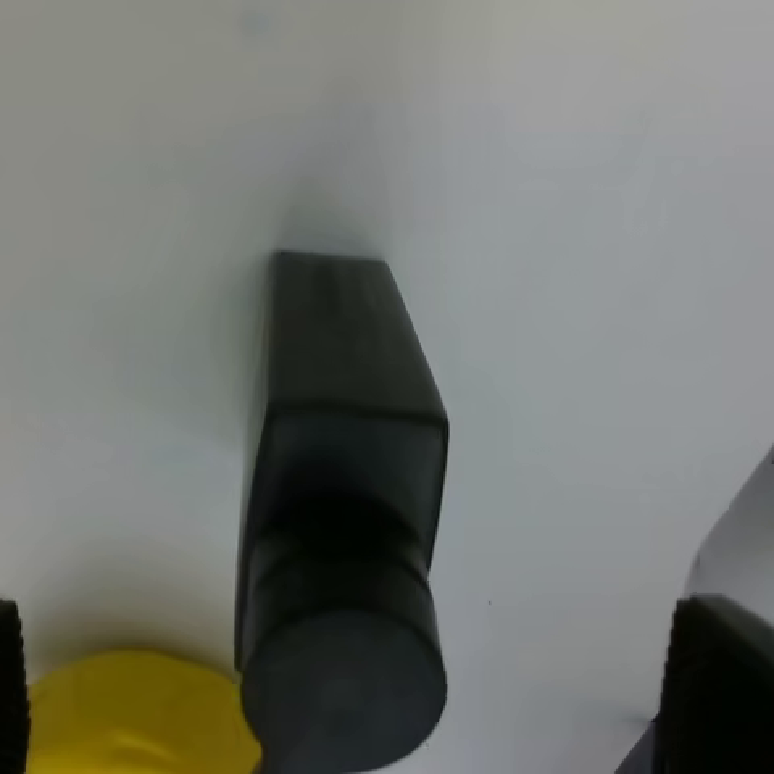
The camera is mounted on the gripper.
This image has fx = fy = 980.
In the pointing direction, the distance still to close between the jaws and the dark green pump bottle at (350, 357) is 7 centimetres.
